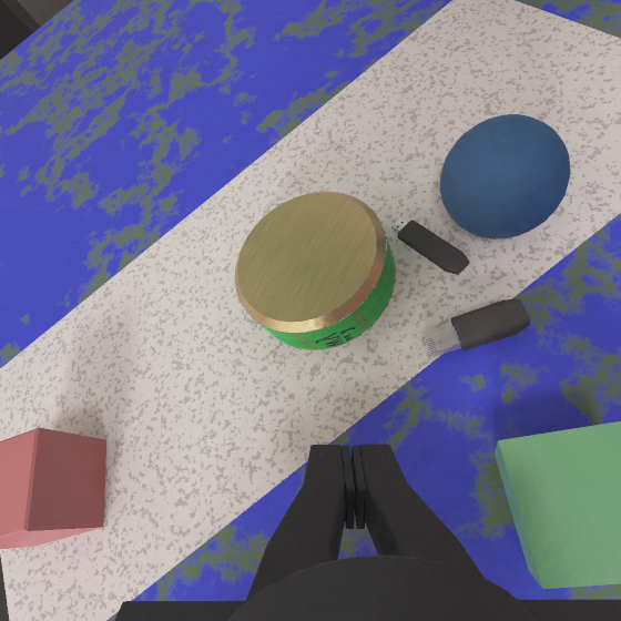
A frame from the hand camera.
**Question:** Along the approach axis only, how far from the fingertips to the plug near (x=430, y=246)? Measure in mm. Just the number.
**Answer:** 118

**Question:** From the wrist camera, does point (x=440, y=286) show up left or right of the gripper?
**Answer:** right

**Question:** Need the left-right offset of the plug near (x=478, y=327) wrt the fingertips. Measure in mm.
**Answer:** 64 to the right

